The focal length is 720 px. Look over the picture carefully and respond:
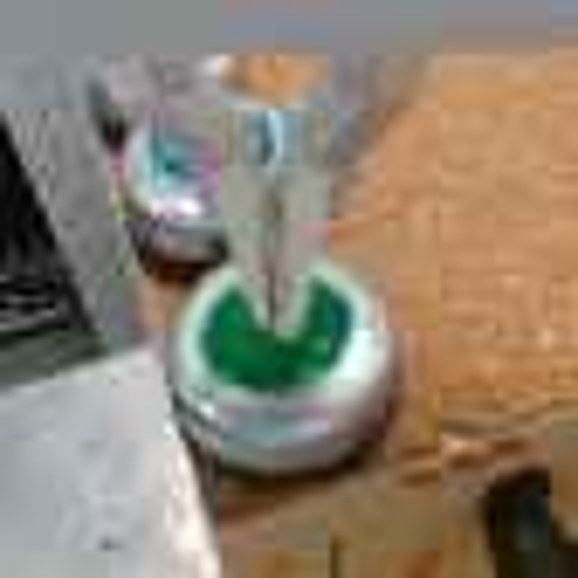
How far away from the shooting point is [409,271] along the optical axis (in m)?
0.268

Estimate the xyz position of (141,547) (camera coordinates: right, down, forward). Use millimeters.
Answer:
(-137, 227, 643)

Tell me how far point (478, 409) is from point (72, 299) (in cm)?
162.3

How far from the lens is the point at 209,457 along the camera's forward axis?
0.213m

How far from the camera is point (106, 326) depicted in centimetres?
152.9

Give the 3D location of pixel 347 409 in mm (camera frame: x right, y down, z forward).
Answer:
(14, 32, 196)

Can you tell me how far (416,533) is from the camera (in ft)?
0.941

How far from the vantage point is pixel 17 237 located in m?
1.800

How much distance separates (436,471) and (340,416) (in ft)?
0.186

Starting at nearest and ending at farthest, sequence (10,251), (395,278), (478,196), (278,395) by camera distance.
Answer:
(278,395) < (395,278) < (478,196) < (10,251)

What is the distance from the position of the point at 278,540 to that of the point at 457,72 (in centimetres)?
23.0

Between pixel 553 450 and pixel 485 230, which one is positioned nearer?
pixel 553 450

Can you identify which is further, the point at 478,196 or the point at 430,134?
the point at 430,134

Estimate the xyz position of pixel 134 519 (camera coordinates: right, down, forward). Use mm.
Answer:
(-146, 208, 659)

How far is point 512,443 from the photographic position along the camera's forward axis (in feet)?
0.783

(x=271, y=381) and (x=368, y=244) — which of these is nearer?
(x=271, y=381)

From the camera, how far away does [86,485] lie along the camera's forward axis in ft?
2.235

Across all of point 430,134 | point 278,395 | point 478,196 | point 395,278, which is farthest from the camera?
point 430,134

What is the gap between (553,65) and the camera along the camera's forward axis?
343 mm

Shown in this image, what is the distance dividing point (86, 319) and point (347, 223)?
1583mm

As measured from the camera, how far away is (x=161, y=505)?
665mm

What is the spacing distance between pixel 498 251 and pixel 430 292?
34 mm

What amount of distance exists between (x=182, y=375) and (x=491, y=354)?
10.6cm
